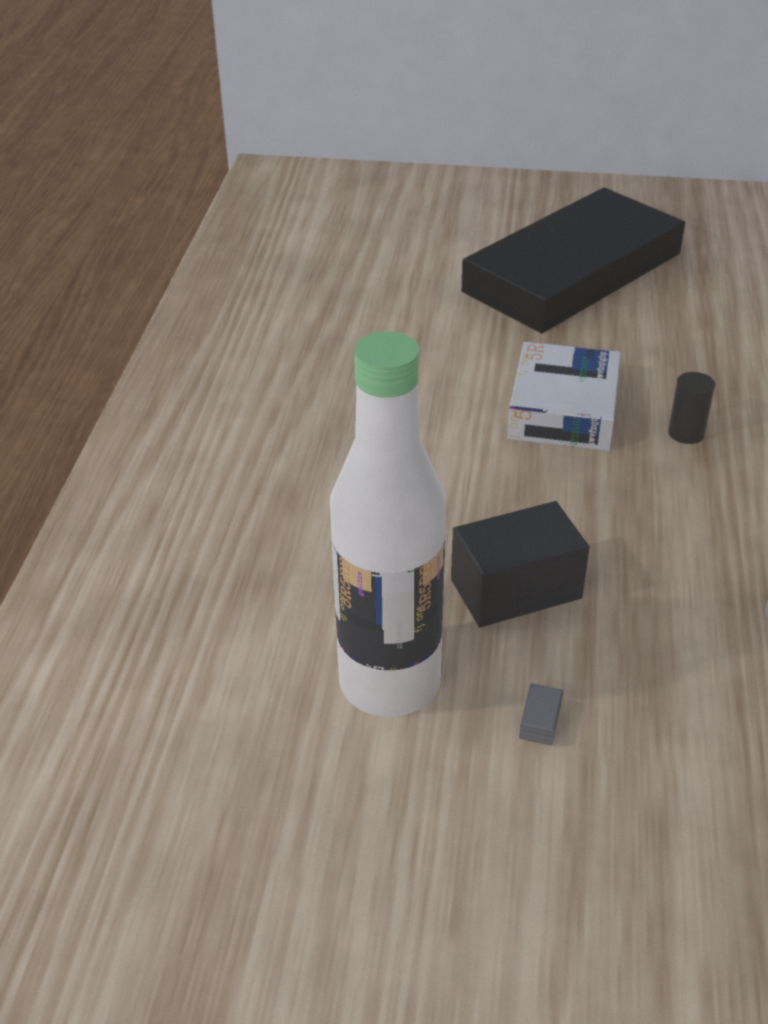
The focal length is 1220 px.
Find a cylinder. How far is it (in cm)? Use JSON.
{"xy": [691, 407], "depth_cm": 86.1}
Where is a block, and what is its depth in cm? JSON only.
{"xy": [541, 714], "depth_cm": 67.9}
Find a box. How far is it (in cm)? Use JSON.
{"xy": [564, 396], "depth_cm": 87.9}
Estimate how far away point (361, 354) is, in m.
0.563
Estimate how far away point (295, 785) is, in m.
0.662
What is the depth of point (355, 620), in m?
0.653
